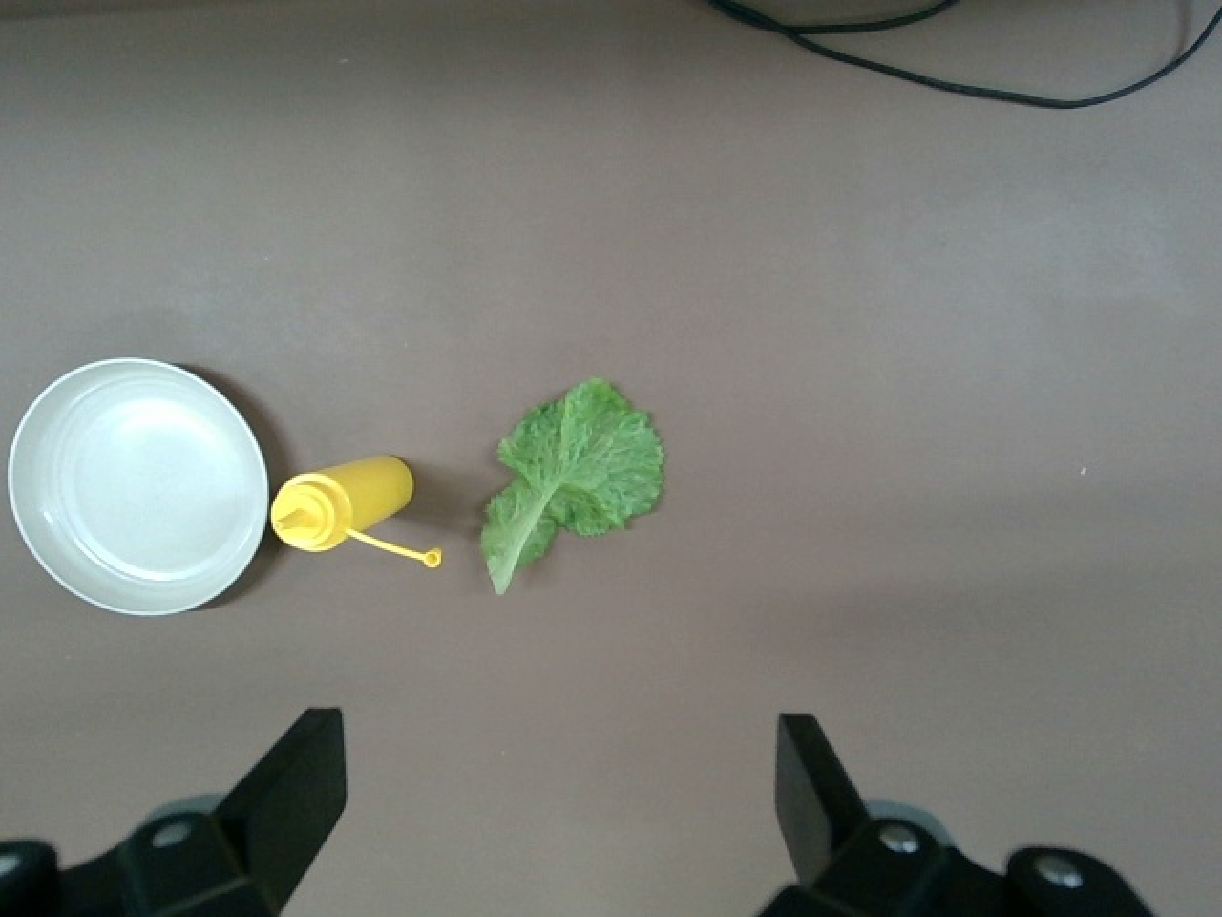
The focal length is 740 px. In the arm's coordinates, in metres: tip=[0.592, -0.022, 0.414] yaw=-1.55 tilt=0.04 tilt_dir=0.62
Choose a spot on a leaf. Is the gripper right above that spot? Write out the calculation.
Leaf: pixel (587, 457)
Going straight down, the gripper lands at: (609, 498)
Error right in the picture: about -0.017 m
Error up in the picture: about 0.031 m
Picture right, in the arm's axes = (cos(yaw), sin(yaw)) = (cos(-1.55), sin(-1.55)) = (0.021, -1.000)
Picture up, in the arm's axes = (-sin(yaw), cos(yaw)) = (1.000, 0.021)
Move = error right * picture right + error up * picture up = -0.017 * (0.021, -1.000) + 0.031 * (1.000, 0.021) = (0.031, 0.018) m
Target = tip + move = (0.592, -0.022) + (0.031, 0.018) = (0.623, -0.004) m
Distance to move = sqrt(0.031^2 + 0.018^2) = 0.036 m
Lined up (within 0.02 m)? 0.036 >= 0.02, so no
